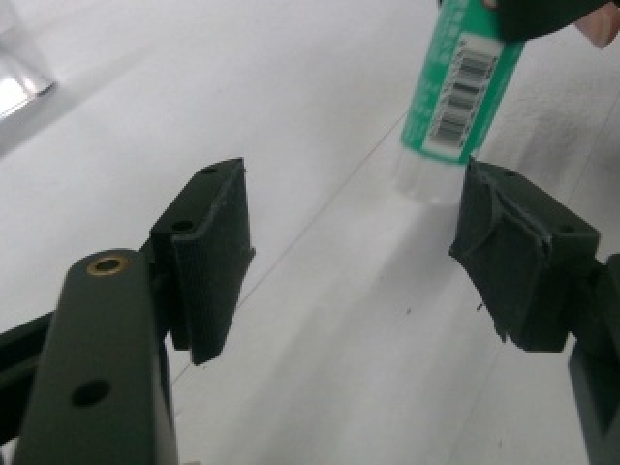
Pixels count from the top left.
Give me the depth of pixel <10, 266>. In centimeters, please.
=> 17 centimeters.
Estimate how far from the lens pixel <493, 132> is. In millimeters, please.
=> 219 millimeters.
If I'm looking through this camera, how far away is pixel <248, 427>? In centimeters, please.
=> 14 centimeters.
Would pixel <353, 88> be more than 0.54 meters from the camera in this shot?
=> No.
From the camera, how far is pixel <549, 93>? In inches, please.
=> 9 inches.
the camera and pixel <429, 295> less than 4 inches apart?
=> No.
